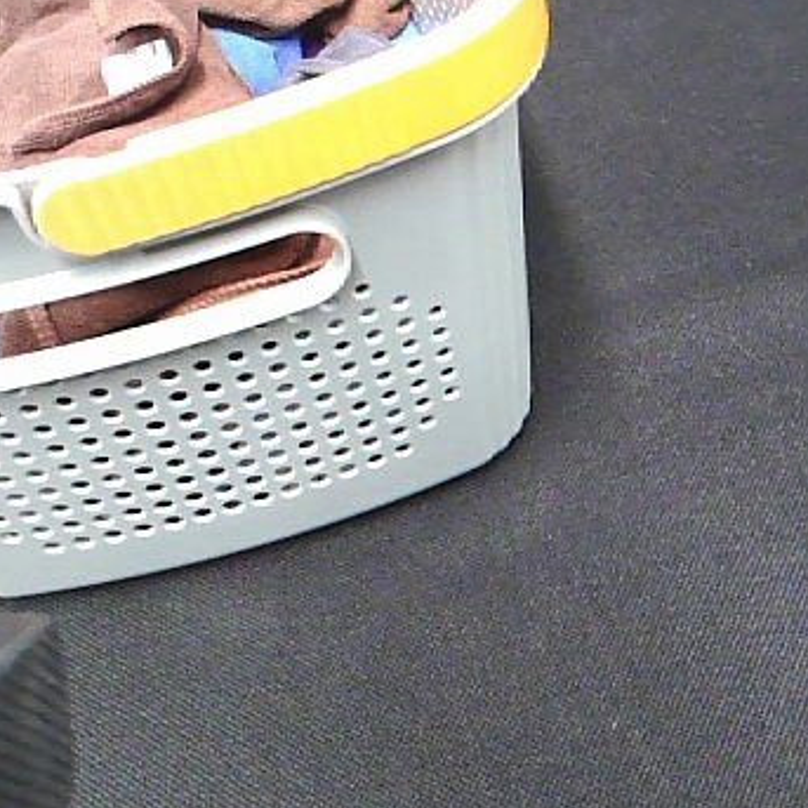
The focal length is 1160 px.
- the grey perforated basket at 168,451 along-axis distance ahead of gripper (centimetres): 23.8
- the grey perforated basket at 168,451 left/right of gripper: left
